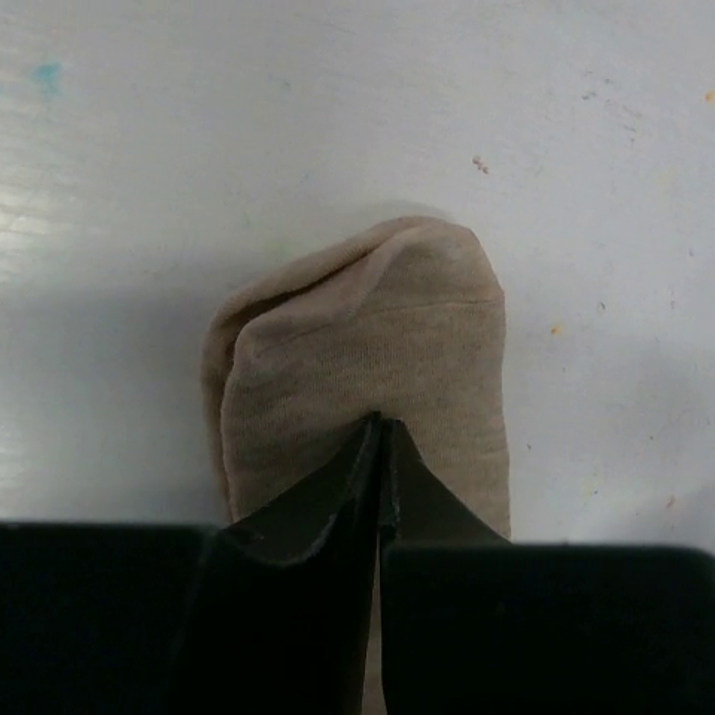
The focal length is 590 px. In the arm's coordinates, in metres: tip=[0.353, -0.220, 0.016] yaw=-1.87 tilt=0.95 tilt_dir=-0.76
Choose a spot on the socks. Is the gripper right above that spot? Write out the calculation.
Socks: at (362, 343)
Spot straight below the gripper: (370, 426)
Error right in the image ≈ -0.006 m
Error up in the image ≈ 0.022 m
Image right, in the arm's axes = (cos(yaw), sin(yaw)) = (cos(-1.87), sin(-1.87)) = (-0.295, -0.956)
Image up, in the arm's axes = (-sin(yaw), cos(yaw)) = (0.956, -0.295)
Move = error right × image right + error up × image up = -0.006 × (-0.295, -0.956) + 0.022 × (0.956, -0.295) = (0.023, -0.001) m
New position = tip + move = (0.353, -0.220) + (0.023, -0.001) = (0.376, -0.221) m
Length of the move = √(0.023² + (-0.001)²) = 0.023 m
Lined up (within 0.02 m)? 0.023 ≥ 0.02, so no
